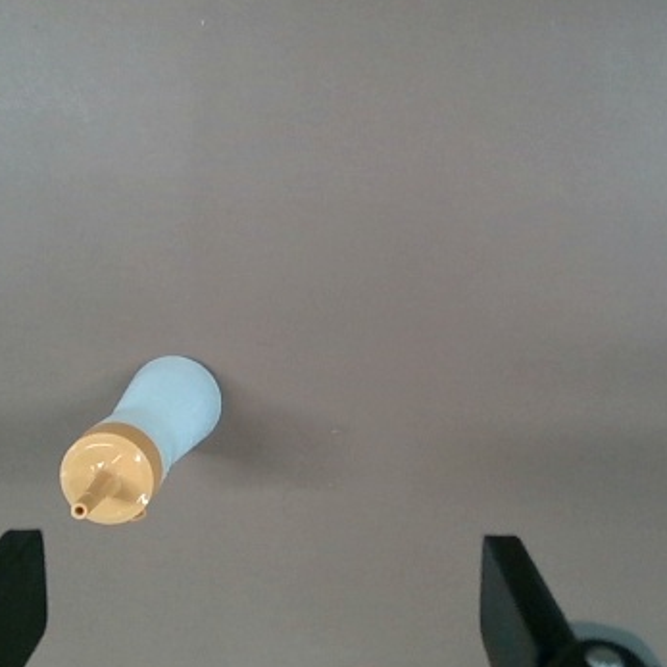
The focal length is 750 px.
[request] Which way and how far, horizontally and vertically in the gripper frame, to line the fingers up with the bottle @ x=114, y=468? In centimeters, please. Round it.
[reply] It's 10 cm left and 7 cm down in the gripper's frame.
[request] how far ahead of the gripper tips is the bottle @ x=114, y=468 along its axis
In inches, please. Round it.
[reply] 9 in more.
